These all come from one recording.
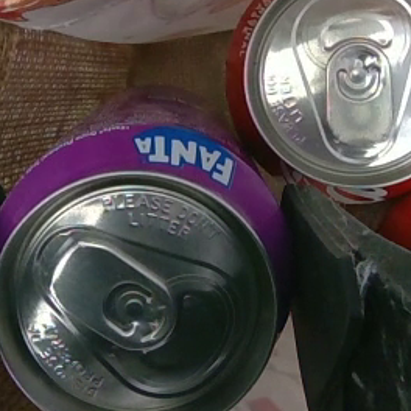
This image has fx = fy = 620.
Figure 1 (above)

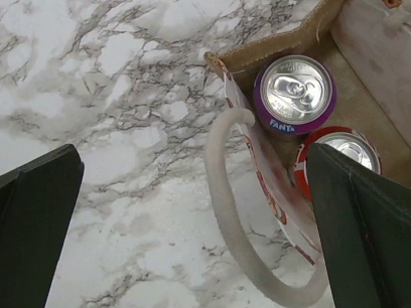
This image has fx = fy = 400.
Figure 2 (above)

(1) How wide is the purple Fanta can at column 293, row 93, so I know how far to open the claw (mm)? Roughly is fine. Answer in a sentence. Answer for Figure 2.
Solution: The estimated width of the purple Fanta can at column 293, row 93 is 61 millimetres.
